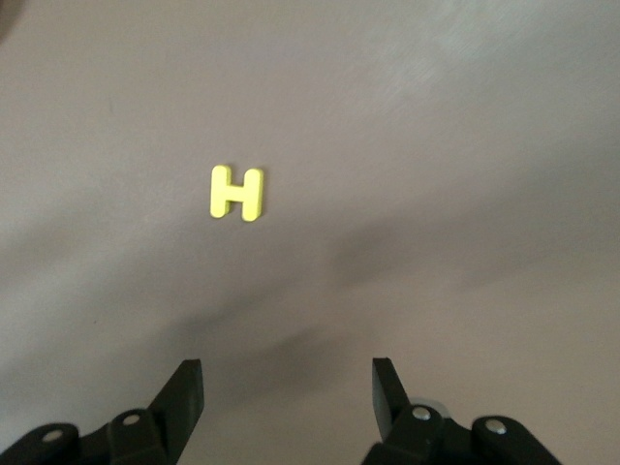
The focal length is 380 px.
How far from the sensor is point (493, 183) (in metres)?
0.221

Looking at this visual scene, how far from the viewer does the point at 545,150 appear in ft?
0.702

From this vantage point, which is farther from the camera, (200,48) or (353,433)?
(353,433)

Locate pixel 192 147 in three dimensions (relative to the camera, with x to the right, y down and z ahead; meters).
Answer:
(-0.075, -0.054, 0.233)

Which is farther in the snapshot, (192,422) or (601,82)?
(601,82)

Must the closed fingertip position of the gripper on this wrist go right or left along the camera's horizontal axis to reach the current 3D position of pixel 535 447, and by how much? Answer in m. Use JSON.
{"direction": "right", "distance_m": 0.067}

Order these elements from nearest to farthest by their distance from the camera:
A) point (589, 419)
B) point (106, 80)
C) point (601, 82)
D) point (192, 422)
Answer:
point (192, 422)
point (601, 82)
point (106, 80)
point (589, 419)

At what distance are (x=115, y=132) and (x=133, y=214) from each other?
0.053m

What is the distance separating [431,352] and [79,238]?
0.823 ft

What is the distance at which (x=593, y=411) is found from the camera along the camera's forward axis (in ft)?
0.815

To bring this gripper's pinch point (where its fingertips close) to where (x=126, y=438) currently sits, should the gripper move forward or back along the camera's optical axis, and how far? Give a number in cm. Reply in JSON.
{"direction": "back", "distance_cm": 6.3}

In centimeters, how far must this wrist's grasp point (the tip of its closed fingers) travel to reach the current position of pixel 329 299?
8.8

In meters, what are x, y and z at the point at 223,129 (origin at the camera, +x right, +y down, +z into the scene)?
(-0.054, -0.064, 0.229)

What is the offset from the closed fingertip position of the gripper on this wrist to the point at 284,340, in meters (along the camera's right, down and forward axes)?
(-0.008, 0.013, 0.094)

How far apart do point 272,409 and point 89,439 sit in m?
0.181

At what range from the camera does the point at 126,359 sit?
27.4 centimetres

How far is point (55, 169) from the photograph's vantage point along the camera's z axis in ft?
0.805

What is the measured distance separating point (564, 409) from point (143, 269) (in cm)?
30.0

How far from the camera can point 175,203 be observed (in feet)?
0.796

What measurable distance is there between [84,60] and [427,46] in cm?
20.5

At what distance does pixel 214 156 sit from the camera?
0.233 metres

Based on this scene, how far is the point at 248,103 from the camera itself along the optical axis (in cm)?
22.4

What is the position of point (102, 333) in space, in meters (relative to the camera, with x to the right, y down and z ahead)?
(-0.153, 0.073, 0.271)

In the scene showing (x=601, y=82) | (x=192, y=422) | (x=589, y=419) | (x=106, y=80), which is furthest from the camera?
(x=589, y=419)

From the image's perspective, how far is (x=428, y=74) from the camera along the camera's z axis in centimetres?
21.1

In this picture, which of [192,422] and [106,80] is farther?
[106,80]

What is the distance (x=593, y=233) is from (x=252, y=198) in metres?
0.206
